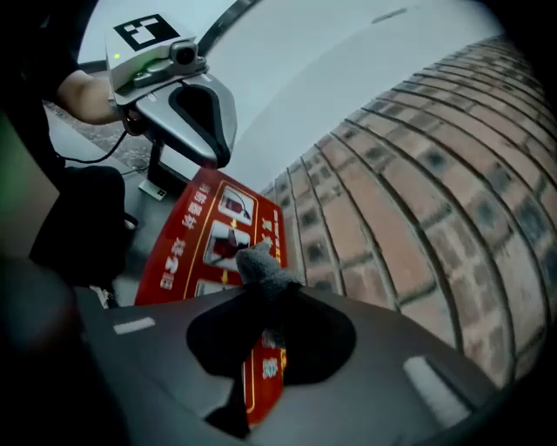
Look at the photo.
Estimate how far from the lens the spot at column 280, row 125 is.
Somewhere near 36.0 cm.
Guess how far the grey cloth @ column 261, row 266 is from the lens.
Somewhere near 10.6 cm.
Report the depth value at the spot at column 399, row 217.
Roughly 13.7 cm from the viewpoint.
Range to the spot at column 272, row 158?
Its depth is about 42.5 cm.
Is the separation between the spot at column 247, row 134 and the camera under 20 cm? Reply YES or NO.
NO
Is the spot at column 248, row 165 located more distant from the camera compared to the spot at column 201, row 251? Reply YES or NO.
YES
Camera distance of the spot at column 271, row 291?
The spot at column 271, row 291 sits about 9.0 cm away.
